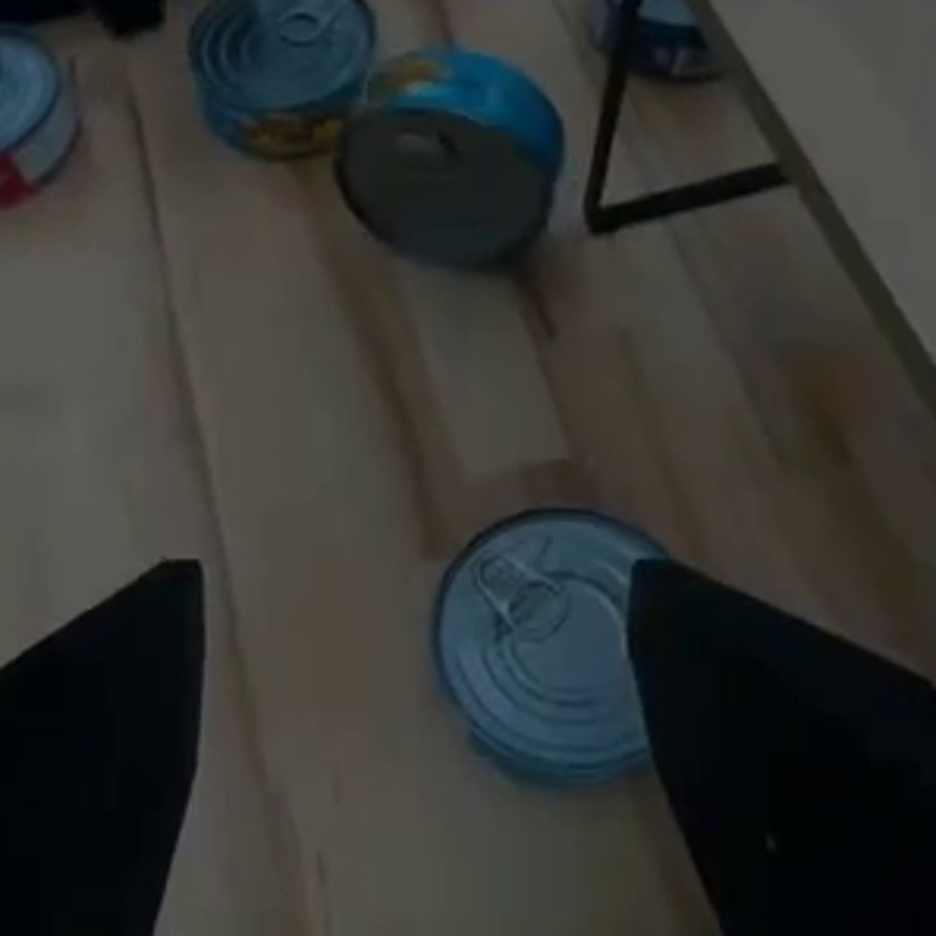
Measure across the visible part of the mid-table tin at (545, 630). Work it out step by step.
Real span ≈ 8.5 cm
Endpoints: (532, 776), (557, 510)
Span in the image = √((557 - 532)² + (776 - 510)²) = 267 px
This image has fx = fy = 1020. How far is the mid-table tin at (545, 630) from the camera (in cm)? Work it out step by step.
Depth = focal length × real span / span in the image = 1020 × 8.5 / 267 = 32.5 cm
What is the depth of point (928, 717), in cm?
7.0
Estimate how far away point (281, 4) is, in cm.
46.7
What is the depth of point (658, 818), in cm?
32.1
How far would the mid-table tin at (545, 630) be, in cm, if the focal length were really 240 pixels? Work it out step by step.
Depth = focal length × real span / span in the image = 240 × 8.5 / 267 = 7.6 cm
